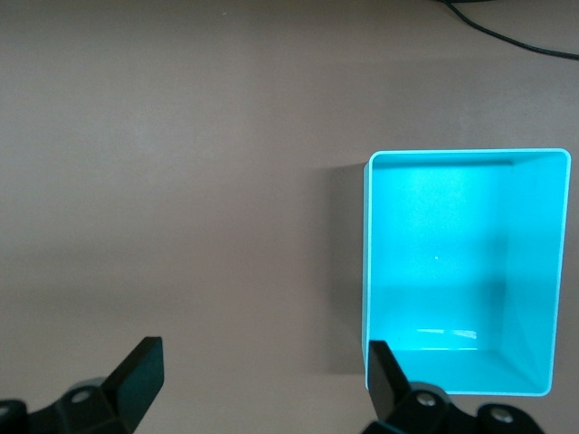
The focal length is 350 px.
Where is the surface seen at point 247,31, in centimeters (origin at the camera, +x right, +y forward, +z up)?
(-6.4, 50.6, 27.2)

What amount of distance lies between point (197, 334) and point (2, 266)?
341mm

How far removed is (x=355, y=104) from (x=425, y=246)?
0.788 ft

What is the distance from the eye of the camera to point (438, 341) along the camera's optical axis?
0.556 metres

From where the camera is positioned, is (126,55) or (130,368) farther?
(126,55)

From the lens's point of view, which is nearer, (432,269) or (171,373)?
(432,269)

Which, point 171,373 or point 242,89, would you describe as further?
point 171,373

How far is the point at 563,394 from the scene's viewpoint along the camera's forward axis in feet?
1.828

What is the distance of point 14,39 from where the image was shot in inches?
20.54

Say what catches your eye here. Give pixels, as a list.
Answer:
- bin (434, 163)

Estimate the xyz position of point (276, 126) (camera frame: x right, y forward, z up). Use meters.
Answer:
(-0.023, 0.522, 0.138)

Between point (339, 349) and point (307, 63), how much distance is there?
0.445 meters

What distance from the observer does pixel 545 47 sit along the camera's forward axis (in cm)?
49.1

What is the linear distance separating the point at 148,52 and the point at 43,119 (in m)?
0.196

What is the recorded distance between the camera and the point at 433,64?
1.644 ft

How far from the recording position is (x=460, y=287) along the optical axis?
543 millimetres

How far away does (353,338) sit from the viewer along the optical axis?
1.841ft

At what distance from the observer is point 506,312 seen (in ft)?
1.766
